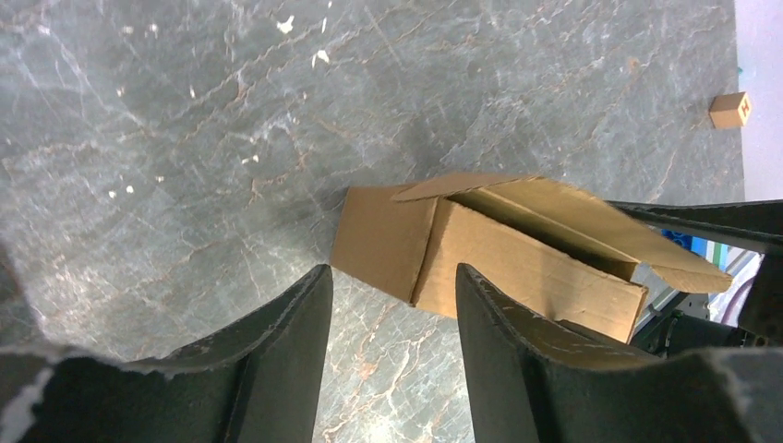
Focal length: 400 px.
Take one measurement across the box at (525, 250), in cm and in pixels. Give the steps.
Real size ≈ 23.1 cm
Edges: (340, 224), (731, 281)
Size in pixels = √((731 - 340)² + (281 - 224)²) = 395 px
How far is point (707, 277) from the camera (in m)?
0.233
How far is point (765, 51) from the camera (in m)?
0.565
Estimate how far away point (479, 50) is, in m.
0.293
